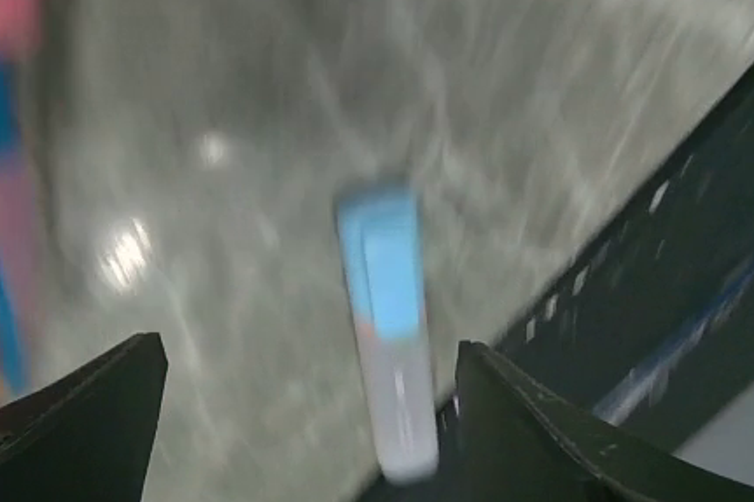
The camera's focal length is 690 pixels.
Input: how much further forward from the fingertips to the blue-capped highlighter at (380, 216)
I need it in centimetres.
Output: 5.8 cm.
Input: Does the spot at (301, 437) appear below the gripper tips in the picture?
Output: Yes.
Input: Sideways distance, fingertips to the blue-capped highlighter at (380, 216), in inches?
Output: Right by 0.7 in.
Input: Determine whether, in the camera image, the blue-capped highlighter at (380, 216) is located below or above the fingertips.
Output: Above.
